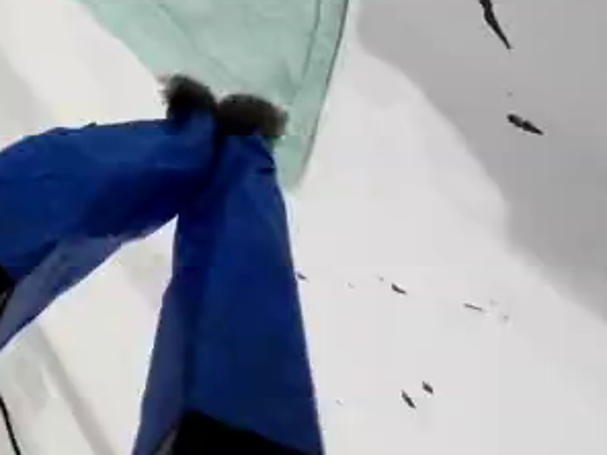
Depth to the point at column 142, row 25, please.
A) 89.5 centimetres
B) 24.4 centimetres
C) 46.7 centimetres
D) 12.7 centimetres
B
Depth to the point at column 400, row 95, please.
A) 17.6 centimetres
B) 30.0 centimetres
A
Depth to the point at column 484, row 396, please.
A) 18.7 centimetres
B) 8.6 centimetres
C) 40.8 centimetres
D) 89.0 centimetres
A
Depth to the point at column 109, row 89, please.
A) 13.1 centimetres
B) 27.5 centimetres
B
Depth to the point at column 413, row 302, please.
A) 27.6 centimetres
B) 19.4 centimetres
B
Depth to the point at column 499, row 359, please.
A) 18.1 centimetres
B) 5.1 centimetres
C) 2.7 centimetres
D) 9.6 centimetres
A
